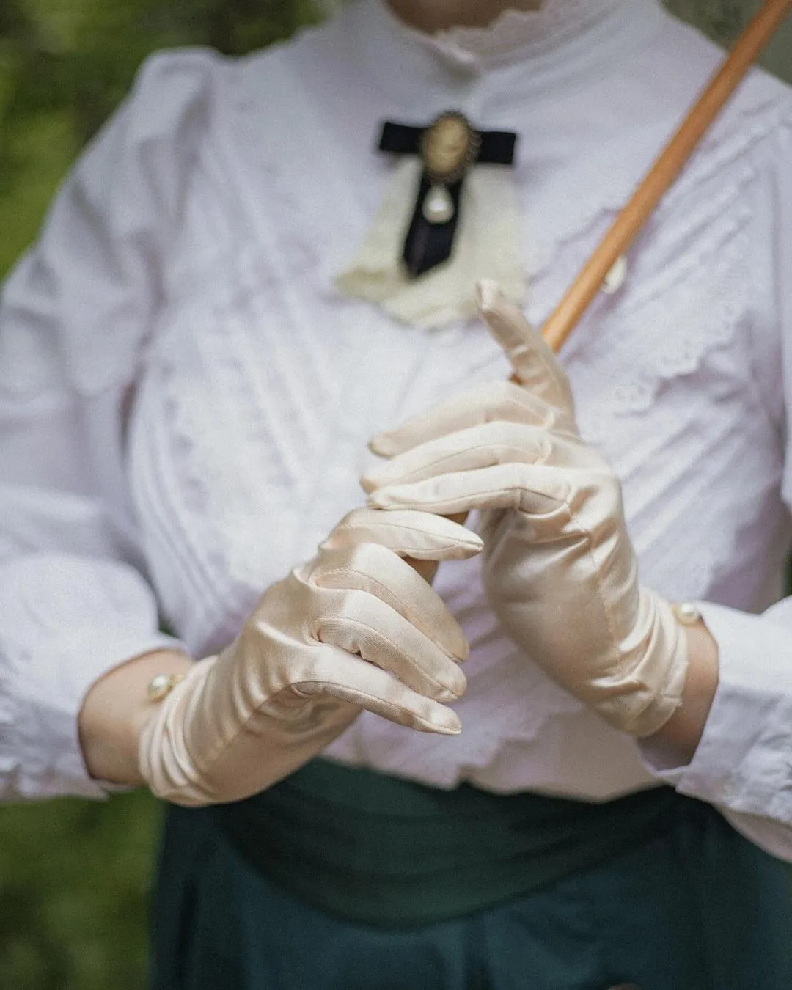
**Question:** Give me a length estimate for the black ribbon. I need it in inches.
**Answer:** Roughly 2.8 inches.

